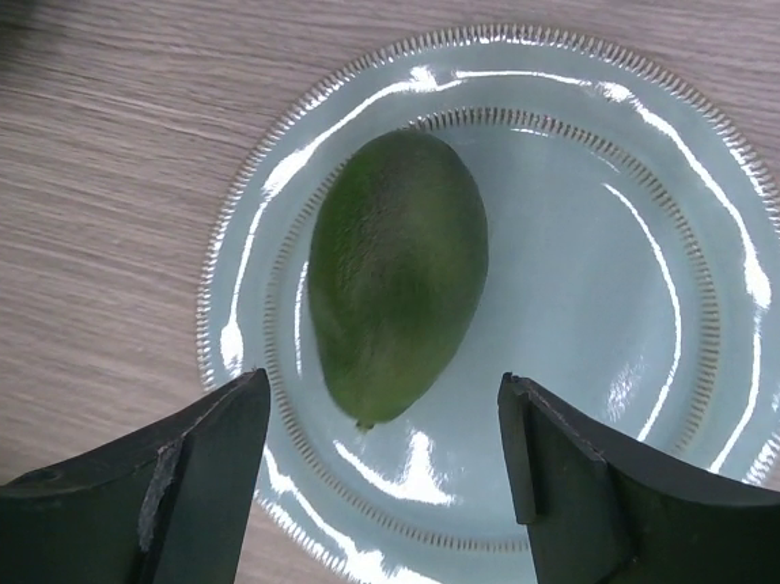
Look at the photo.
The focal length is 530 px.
<question>The green avocado — real length? Use cm. A rough figure will do. Reply in plain English.</question>
<answer>At its longest, the green avocado measures roughly 9 centimeters.</answer>
<question>Judging by the image, how wide do you think the green avocado is? Use cm. A rough figure will do. Reply in plain English.</question>
<answer>The estimated width of the green avocado is 6 centimeters.</answer>
<question>For this photo, is the plate or the green avocado closer to the camera? Reply in plain English.</question>
<answer>Out of the plate and the green avocado, closest to the camera is the green avocado.</answer>
